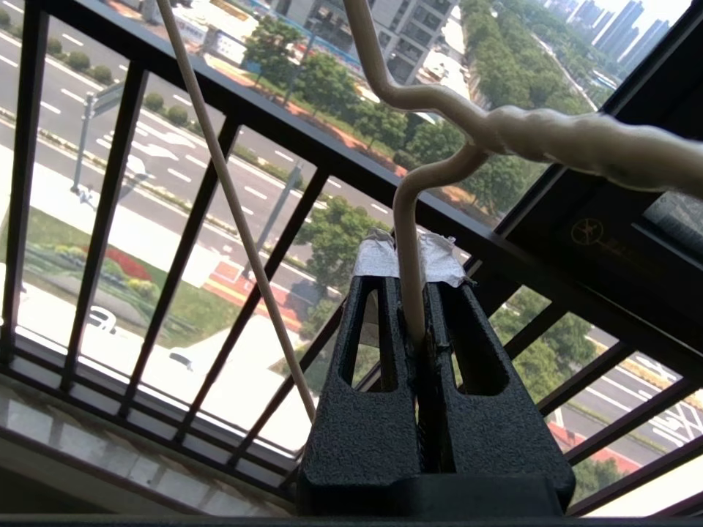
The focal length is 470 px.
The camera is separated from the point at (657, 319) by 22.5 inches.
The camera is separated from the point at (603, 285) by 22.1 inches.
The camera is separated from the point at (523, 252) by 21.4 inches.
The camera is separated from the point at (558, 268) by 21.9 inches.
The camera is separated from the point at (546, 225) by 21.2 inches.
